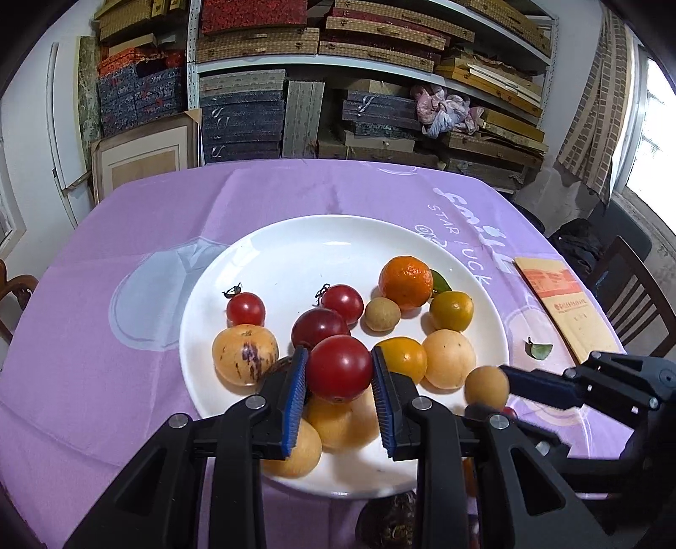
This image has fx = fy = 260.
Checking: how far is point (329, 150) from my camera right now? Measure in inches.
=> 44.1 inches
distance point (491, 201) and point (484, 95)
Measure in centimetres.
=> 100.3 centimetres
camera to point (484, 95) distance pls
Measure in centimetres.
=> 91.7 centimetres
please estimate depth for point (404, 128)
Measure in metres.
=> 1.058 metres
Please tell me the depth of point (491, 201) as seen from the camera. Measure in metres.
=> 0.491 metres
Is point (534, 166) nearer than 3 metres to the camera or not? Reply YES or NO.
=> YES
